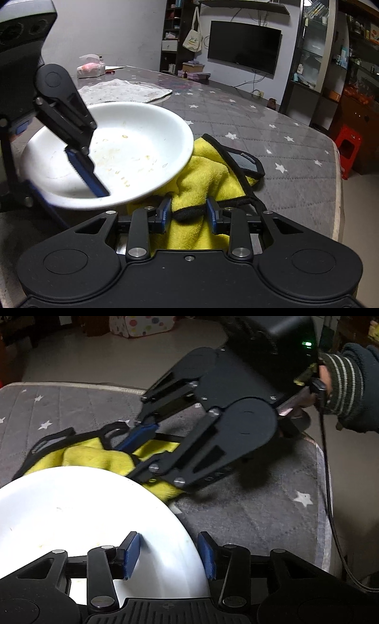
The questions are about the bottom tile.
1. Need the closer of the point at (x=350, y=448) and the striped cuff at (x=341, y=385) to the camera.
Should be the striped cuff at (x=341, y=385).
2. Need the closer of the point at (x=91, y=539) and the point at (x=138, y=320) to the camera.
Should be the point at (x=91, y=539).
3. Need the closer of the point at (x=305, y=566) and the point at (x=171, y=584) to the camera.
Should be the point at (x=305, y=566).
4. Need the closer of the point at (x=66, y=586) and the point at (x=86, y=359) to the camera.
Should be the point at (x=66, y=586).
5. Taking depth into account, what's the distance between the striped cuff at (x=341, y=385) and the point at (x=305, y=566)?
Estimated: 18.2 cm.
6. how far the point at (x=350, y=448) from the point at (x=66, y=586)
Just about 191.9 cm.
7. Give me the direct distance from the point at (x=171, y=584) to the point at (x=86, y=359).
Close to 278.0 cm.
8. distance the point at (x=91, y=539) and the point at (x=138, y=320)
That's roughly 316.3 cm.
